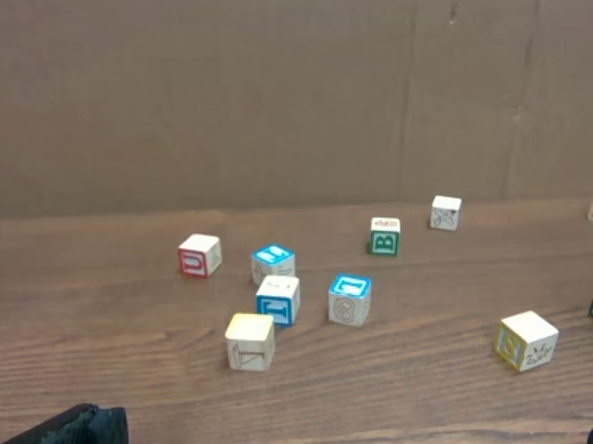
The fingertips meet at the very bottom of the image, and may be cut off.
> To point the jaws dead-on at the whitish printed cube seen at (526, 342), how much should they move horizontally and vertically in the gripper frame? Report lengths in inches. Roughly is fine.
right by 5, down by 5
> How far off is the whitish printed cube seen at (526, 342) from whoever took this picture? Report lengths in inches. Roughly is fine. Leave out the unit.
13
